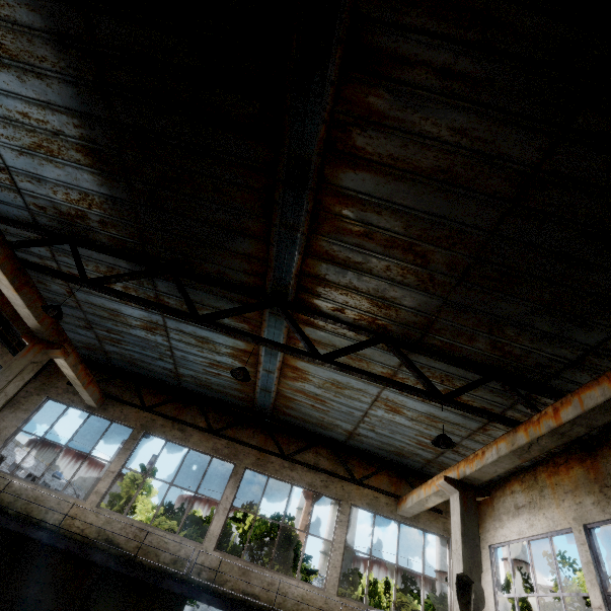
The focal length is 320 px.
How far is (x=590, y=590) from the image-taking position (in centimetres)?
733

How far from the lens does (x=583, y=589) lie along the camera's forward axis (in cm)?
1330

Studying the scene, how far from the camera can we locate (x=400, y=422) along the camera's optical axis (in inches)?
425

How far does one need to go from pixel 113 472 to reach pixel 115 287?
6598mm

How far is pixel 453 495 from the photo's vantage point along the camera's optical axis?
28.1ft

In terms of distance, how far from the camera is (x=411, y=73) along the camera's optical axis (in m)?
4.47

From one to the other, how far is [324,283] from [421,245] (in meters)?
2.32

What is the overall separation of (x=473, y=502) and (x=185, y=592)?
7466 millimetres

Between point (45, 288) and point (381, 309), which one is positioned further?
point (45, 288)

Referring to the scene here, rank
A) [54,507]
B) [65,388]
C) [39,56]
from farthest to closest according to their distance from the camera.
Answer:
[65,388]
[54,507]
[39,56]

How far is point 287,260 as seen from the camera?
7.44 metres

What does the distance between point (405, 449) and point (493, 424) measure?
12.2 ft

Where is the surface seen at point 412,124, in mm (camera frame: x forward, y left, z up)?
(4871, -1626, 2729)

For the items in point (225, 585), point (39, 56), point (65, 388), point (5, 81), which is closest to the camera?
point (39, 56)

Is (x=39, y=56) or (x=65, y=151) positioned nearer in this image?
(x=39, y=56)

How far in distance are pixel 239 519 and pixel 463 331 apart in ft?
78.8

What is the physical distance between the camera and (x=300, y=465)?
12.4 m

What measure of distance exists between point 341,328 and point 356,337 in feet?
1.52

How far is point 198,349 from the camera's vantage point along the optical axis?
11158mm

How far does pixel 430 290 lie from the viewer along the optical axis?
6831 millimetres

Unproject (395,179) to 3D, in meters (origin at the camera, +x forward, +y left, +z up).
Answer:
(5.50, -1.54, 2.13)

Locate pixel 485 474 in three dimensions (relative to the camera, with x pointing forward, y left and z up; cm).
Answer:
(793, -447, -418)

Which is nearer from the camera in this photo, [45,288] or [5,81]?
[5,81]
